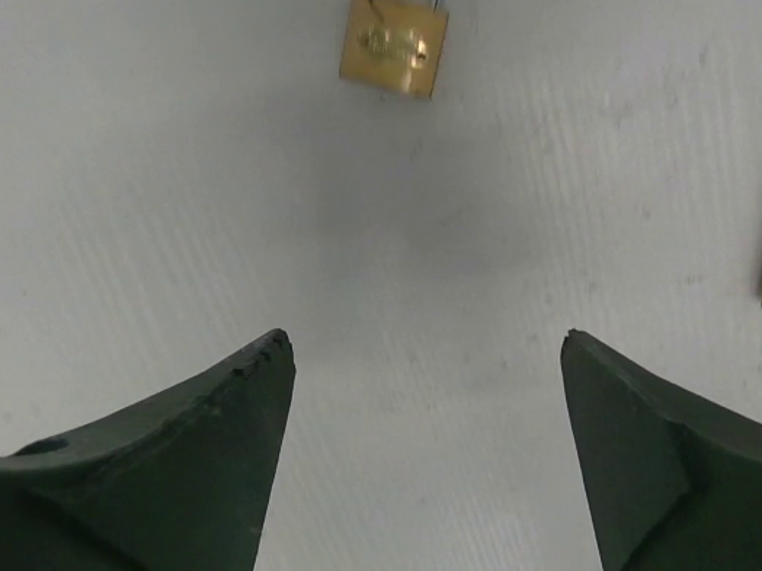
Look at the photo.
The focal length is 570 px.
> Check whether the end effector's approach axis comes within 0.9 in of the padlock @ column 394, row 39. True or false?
False
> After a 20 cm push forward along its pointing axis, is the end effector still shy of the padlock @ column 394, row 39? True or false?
False
